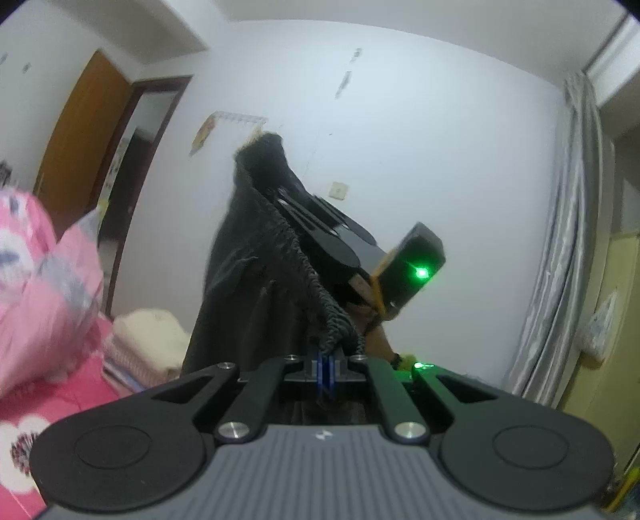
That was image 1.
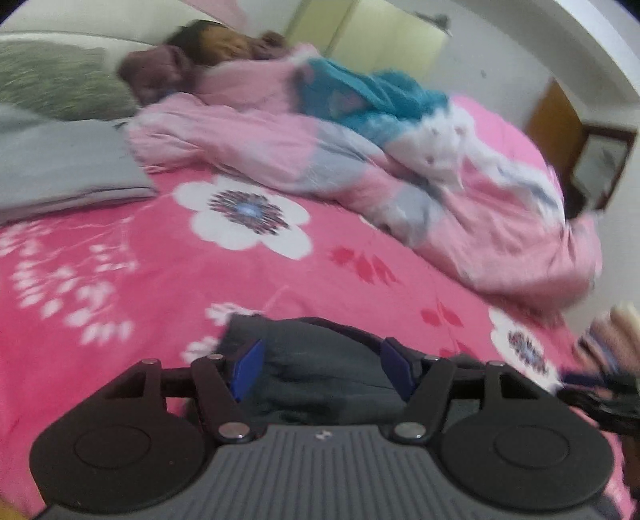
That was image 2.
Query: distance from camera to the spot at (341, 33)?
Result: approx. 157 cm
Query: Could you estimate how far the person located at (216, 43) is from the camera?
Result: approx. 62 cm
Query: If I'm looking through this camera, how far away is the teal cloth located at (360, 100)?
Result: approx. 69 cm
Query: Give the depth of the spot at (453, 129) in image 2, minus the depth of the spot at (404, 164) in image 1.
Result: -68 cm
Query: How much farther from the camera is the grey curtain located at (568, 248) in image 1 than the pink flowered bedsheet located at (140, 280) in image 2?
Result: 83 cm
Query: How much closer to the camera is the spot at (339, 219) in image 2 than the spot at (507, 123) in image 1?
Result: 65 cm
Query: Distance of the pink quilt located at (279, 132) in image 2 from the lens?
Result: approx. 57 cm
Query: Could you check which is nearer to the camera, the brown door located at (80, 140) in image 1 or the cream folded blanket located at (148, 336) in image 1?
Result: the cream folded blanket
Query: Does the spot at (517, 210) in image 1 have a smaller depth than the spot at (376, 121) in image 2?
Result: no
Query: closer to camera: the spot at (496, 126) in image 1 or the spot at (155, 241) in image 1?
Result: the spot at (496, 126) in image 1
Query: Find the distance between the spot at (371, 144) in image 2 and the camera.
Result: approx. 72 cm
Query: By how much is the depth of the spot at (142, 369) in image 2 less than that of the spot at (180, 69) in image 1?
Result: 170 cm
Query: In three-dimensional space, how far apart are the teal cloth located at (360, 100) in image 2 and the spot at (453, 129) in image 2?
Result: approx. 27 cm
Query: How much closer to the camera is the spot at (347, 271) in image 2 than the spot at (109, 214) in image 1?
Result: 148 cm
